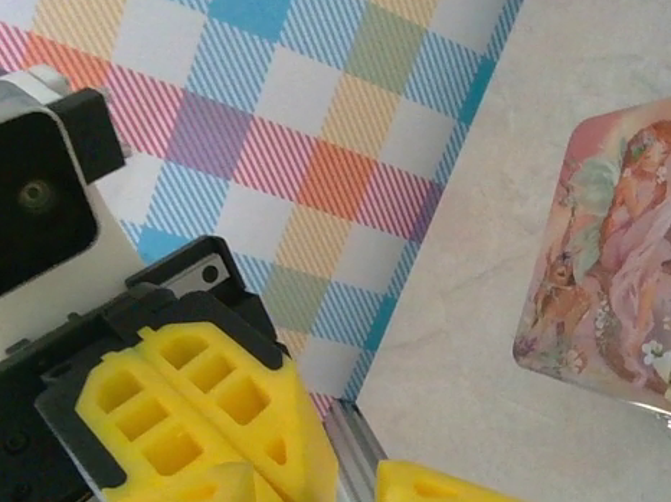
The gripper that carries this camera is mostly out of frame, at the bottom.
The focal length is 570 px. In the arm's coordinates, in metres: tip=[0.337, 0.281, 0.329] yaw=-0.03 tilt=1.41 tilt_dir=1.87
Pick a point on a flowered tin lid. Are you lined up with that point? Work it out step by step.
Flowered tin lid: pixel (648, 309)
Spot straight below the gripper: right of the picture
Offset right in the picture ~ -0.050 m
Offset up in the picture ~ 0.158 m
Picture right, in the arm's axes = (cos(yaw), sin(yaw)) = (cos(-0.03), sin(-0.03)) = (1.000, -0.030)
Picture up, in the arm's axes = (-sin(yaw), cos(yaw)) = (0.030, 1.000)
Move = offset right * picture right + offset up * picture up = -0.050 * (1.000, -0.030) + 0.158 * (0.030, 1.000) = (-0.045, 0.160) m
Goal = tip + move = (0.337, 0.281) + (-0.045, 0.160) = (0.292, 0.441) m
Distance to move = sqrt((-0.045)**2 + 0.160**2) = 0.166 m
Lined up (within 0.02 m)? 0.166 >= 0.02, so no
